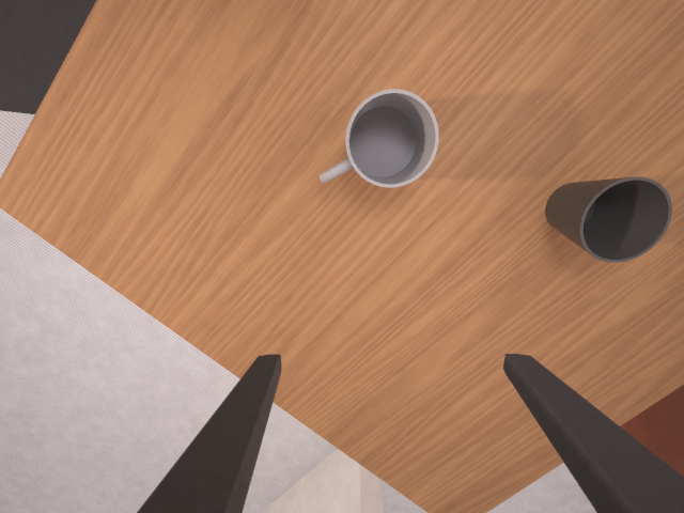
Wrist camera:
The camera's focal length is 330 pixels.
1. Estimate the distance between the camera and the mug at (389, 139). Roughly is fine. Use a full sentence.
From where the picture was taken, the mug at (389, 139) is about 369 mm away.
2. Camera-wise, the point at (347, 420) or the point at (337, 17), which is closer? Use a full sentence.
Measured from the camera, the closer of the point at (347, 420) and the point at (337, 17) is the point at (337, 17).
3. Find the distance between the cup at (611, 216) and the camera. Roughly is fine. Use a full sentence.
The range from the camera to the cup at (611, 216) is 366 mm.
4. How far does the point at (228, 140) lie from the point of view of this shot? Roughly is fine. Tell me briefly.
The camera depth at the point at (228, 140) is 378 mm.
